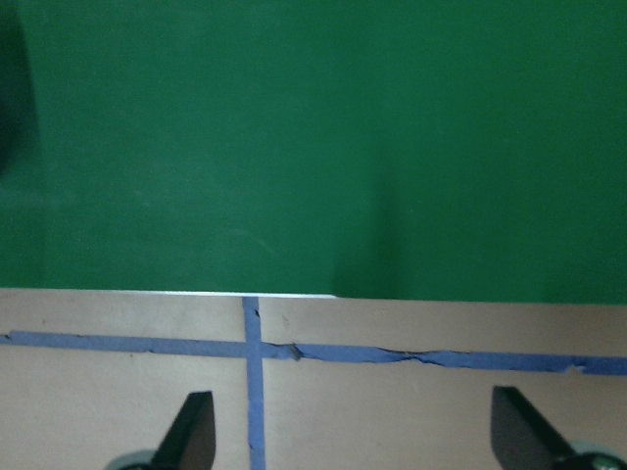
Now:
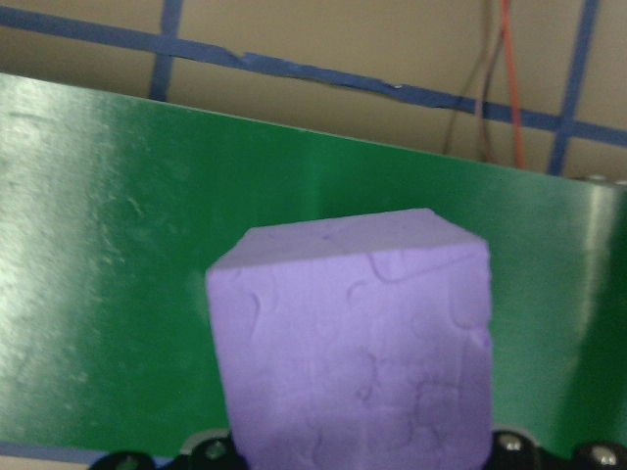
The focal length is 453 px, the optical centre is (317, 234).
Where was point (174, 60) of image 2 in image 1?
out of view
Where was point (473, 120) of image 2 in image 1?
out of view
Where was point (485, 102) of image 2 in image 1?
out of view
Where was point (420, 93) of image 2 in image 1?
out of view
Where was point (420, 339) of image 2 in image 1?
out of view
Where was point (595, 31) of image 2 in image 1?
out of view
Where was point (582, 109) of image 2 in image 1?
out of view
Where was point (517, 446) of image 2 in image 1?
on the gripper
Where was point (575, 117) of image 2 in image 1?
out of view
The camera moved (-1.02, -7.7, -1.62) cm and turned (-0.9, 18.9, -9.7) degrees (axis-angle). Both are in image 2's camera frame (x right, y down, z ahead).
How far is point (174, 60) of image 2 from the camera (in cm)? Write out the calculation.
Match in image 1: out of view, so can't triangulate
Estimated depth: about 24.5 cm
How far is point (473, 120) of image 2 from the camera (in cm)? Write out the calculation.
Match in image 1: out of view, so can't triangulate
Estimated depth: about 26.8 cm
